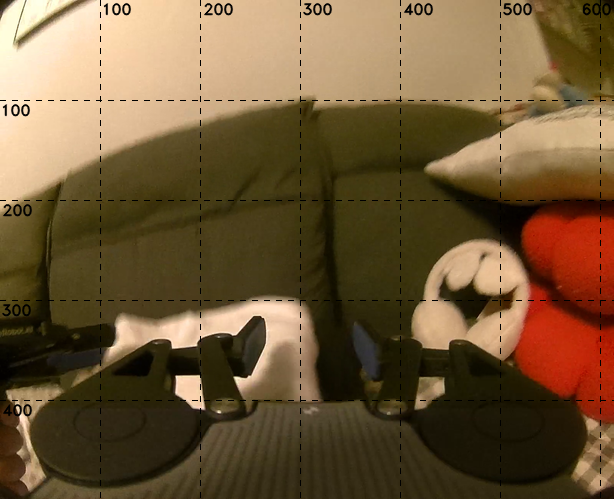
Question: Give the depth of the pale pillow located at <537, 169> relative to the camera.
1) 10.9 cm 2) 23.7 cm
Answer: 2)

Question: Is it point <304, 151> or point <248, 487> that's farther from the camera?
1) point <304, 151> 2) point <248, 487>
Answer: 1)

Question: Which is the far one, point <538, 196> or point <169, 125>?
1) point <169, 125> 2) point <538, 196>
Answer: 1)

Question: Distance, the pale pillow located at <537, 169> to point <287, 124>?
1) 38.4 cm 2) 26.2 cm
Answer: 1)

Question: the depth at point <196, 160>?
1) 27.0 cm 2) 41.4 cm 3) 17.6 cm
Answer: 2)

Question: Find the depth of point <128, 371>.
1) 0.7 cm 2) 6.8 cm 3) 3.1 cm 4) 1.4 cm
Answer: 2)

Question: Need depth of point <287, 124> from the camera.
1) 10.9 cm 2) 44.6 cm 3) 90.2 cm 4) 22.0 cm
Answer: 2)

